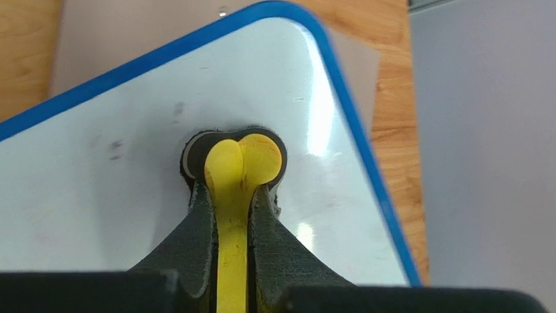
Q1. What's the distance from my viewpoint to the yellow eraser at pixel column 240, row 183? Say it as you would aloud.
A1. one hundred thirty-six millimetres

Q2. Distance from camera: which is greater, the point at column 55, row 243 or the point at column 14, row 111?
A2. the point at column 14, row 111

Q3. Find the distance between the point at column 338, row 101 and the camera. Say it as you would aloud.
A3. one hundred fifty-two millimetres

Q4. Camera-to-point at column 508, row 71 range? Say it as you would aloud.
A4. five hundred thirty-six millimetres

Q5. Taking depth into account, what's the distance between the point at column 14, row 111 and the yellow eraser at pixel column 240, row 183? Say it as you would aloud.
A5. one hundred fifty-two millimetres

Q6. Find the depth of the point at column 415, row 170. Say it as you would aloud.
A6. five hundred thirty-seven millimetres

